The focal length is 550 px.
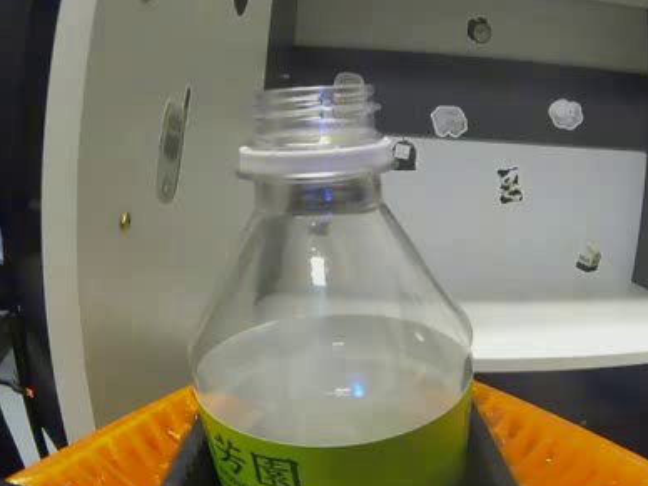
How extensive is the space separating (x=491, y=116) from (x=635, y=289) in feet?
1.078

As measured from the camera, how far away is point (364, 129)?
0.361ft

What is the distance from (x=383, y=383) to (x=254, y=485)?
0.042 meters

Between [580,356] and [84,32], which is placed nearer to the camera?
[84,32]

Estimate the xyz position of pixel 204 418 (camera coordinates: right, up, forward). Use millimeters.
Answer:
(-28, -47, 117)

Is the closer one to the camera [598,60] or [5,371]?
[598,60]

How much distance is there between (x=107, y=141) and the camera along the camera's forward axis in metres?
0.166

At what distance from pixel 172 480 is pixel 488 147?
618 millimetres

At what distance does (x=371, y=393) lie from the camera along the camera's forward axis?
0.104 m

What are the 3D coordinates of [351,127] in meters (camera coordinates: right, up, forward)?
(0.006, 0.027, 0.108)

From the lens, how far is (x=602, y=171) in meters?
0.636

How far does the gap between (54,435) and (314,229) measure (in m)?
0.919

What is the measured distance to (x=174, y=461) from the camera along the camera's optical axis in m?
0.110

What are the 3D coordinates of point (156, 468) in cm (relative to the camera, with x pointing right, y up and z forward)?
(-3.8, -6.0, 10.8)

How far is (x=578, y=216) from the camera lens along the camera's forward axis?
65.1cm

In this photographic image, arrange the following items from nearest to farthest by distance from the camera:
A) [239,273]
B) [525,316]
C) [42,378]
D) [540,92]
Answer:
[239,273], [525,316], [540,92], [42,378]

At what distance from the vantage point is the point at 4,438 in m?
0.747

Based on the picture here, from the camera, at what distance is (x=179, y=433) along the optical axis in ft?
0.409

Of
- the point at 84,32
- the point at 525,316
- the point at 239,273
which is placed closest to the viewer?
the point at 239,273

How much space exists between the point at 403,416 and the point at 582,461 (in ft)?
0.144

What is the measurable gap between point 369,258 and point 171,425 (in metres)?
0.073

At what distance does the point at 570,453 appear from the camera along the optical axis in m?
0.105

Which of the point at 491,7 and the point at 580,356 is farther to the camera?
the point at 491,7
